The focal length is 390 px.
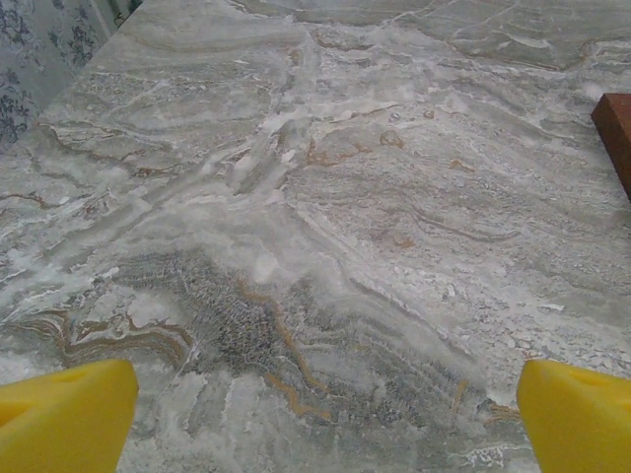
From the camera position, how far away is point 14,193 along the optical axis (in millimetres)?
216

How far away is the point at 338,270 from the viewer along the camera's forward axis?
176mm

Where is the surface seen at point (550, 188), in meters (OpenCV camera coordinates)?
(0.119, -0.025, 0.199)

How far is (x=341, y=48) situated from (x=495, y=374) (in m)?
0.248

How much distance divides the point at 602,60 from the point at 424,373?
26.3 centimetres

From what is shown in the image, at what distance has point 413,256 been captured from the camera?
178 mm

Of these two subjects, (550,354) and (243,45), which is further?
(243,45)

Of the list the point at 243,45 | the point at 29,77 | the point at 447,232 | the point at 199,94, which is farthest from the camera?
the point at 29,77

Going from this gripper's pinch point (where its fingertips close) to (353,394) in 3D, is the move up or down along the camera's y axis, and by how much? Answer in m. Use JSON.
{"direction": "down", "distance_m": 0.024}

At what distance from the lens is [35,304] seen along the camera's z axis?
6.78 inches

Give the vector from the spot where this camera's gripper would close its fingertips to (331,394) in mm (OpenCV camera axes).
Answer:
(3, 24, 51)

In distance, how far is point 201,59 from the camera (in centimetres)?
29.2

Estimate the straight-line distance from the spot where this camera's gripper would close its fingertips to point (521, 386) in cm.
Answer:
4.7

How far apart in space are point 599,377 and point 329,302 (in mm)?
103

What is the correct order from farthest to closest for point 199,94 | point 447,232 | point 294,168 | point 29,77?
point 29,77
point 199,94
point 294,168
point 447,232

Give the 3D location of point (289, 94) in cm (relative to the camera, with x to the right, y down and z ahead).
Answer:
(-2.1, -9.6, 25.9)

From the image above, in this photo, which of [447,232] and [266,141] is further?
[266,141]

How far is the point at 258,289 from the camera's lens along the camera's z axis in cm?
17.2

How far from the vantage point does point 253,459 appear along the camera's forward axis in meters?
0.132

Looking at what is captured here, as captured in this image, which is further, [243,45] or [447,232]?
[243,45]

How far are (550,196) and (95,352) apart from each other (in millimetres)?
224

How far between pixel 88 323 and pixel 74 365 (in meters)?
0.018

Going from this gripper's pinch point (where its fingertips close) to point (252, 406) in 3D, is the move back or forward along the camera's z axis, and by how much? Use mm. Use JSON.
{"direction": "forward", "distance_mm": 49}

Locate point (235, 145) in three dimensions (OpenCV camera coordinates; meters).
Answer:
(-0.051, -0.055, 0.231)

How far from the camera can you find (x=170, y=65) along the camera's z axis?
28.9cm

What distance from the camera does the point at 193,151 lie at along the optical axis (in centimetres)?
22.9

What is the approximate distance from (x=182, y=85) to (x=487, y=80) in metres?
0.210
